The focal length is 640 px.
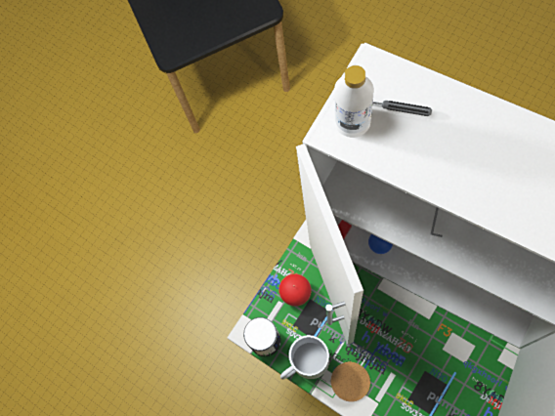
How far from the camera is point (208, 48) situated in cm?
202.2

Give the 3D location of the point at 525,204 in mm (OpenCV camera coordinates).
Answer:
(364, -5, 966)

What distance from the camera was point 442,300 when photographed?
1.479 metres

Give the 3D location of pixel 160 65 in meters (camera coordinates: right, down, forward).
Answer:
(-0.370, -0.450, 2.017)

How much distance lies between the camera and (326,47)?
2519mm

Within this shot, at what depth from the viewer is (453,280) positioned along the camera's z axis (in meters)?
1.492

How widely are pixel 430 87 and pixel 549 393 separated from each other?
0.550m

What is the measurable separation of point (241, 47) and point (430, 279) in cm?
141.7

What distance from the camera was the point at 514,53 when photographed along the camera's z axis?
2.438 meters

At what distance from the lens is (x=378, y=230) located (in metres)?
1.259

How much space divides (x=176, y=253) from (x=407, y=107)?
1425 millimetres

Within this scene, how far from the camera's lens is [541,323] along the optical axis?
1336 millimetres

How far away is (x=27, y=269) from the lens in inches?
91.16

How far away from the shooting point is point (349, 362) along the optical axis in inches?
57.18

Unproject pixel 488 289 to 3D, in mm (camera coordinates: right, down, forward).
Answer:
(388, 151, 1204)
